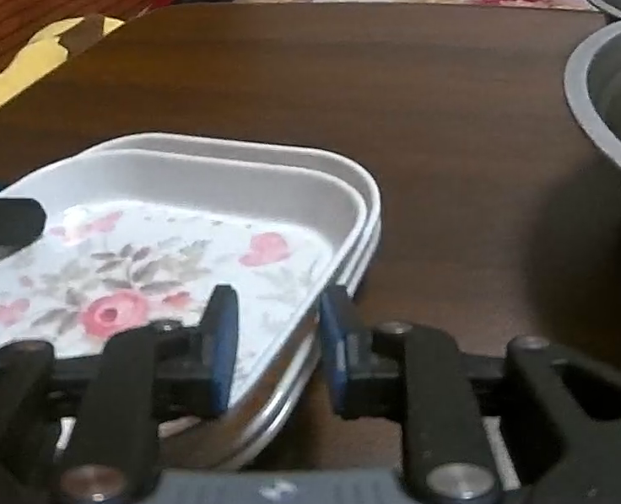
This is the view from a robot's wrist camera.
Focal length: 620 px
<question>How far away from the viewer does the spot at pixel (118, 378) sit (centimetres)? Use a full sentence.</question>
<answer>In this image, the depth of the spot at pixel (118, 378) is roughly 8.3 centimetres.</answer>
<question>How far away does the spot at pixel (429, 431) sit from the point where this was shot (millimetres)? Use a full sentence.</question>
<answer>The z-distance from the camera to the spot at pixel (429, 431) is 71 millimetres.</answer>
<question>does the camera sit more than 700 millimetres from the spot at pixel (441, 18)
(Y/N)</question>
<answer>N.</answer>
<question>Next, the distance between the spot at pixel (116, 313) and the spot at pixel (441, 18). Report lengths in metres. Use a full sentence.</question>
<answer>The segment joining the spot at pixel (116, 313) and the spot at pixel (441, 18) has a length of 0.330 metres.</answer>
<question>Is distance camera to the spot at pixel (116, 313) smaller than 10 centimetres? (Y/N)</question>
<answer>N.</answer>
